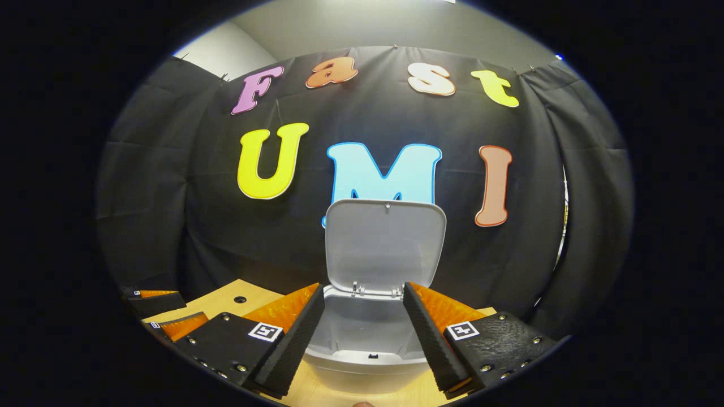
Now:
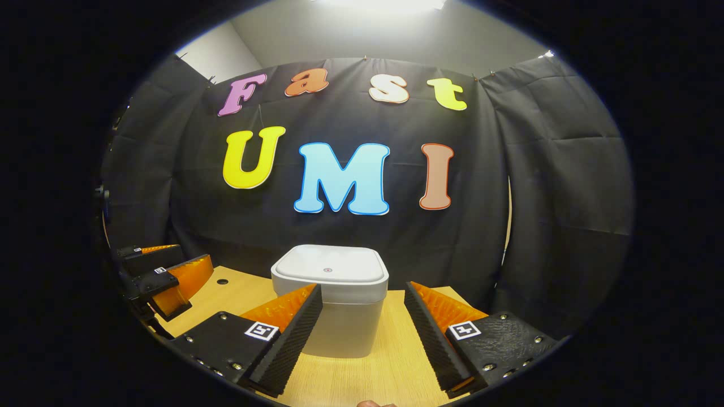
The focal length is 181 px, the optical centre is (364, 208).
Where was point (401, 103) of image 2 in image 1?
[449, 96]
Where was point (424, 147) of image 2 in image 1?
[482, 150]
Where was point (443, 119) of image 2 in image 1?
[498, 117]
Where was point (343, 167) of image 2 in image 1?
[383, 174]
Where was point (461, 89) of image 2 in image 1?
[508, 83]
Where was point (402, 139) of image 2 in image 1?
[454, 139]
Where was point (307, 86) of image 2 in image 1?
[332, 76]
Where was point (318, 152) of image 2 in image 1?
[351, 155]
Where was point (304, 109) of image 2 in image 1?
[330, 103]
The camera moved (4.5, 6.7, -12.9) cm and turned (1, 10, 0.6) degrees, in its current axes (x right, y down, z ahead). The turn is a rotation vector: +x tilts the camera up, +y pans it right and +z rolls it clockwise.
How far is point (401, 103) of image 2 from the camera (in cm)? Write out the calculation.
In image 1: (449, 96)
Lens distortion: too large to triangulate
Depth by eye ≈ 65.0 cm
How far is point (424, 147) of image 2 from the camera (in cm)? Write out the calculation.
In image 1: (482, 150)
Lens distortion: too large to triangulate
Depth by eye ≈ 64.6 cm
